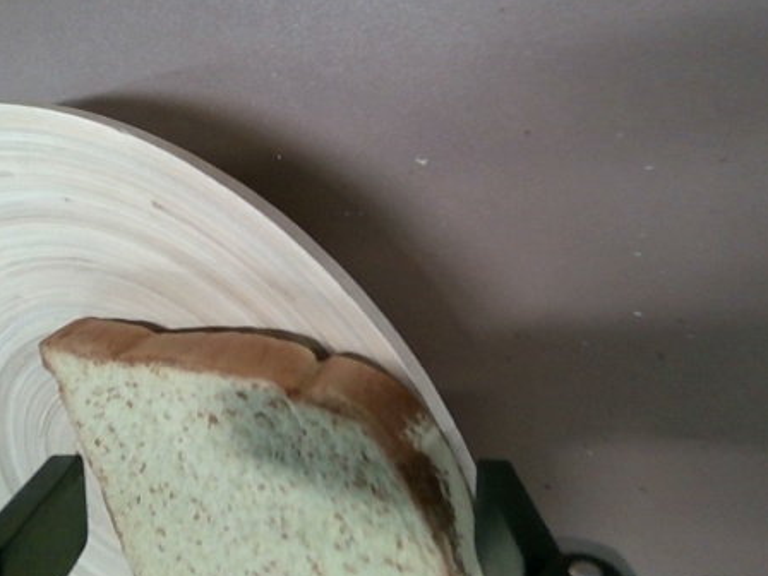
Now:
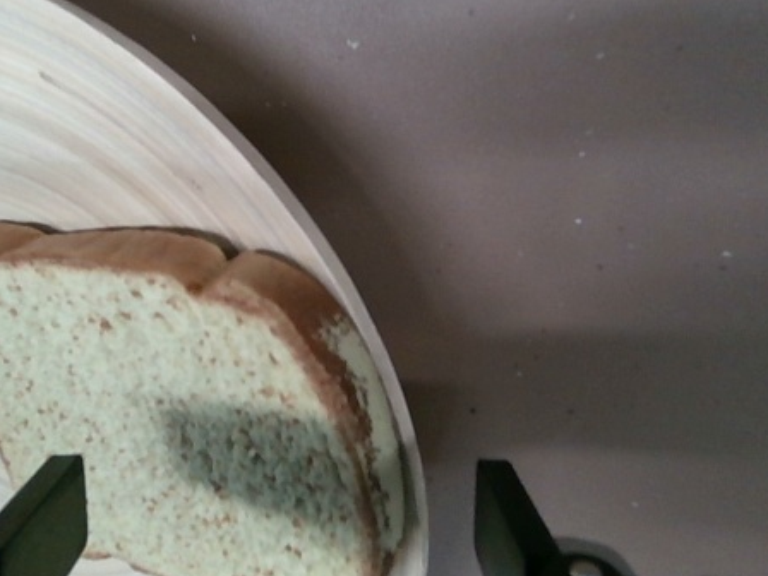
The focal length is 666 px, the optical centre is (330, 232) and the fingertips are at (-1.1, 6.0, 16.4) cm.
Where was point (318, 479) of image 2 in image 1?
[407, 561]
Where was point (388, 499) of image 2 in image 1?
out of view
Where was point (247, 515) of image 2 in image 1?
out of view
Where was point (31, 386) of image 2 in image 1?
[144, 468]
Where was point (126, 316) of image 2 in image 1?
[231, 413]
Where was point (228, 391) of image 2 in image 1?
[324, 482]
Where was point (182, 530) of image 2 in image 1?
out of view
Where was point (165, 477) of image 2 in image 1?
[266, 554]
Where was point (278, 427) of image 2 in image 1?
[369, 514]
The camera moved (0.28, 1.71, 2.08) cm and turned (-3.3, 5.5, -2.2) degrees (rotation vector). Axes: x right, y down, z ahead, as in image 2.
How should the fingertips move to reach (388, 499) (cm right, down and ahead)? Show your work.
Match in image 1: out of view, so can't triangulate
Depth by eye ≈ 14.5 cm
Right of the camera = (x - centre x) · depth / focal length = (388 - 330) · 14.5 / 666 = 1.3 cm
Down from the camera = (y - centre y) · depth / focal length = (499 - 232) · 14.5 / 666 = 5.8 cm
From the fingertips = (right, down, depth) - fingertips = (1.3, 5.8, 14.5) - (-1.1, 6.0, 16.4) = (2.4, -0.2, -1.9) cm
Would the fingertips close on that exact spot? maybe
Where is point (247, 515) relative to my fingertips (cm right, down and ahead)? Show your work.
Match in image 1: out of view, so can't triangulate
Depth by eye ≈ 16.2 cm
Right of the camera = (x - centre x) · depth / focal length = (247 - 330) · 16.2 / 666 = -2.0 cm
Down from the camera = (y - centre y) · depth / focal length = (515 - 232) · 16.2 / 666 = 6.9 cm
From the fingertips = (right, down, depth) - fingertips = (-2.0, 6.9, 16.2) - (-1.1, 6.0, 16.4) = (-0.9, 0.9, -0.2) cm
Would the fingertips close on that exact spot? yes
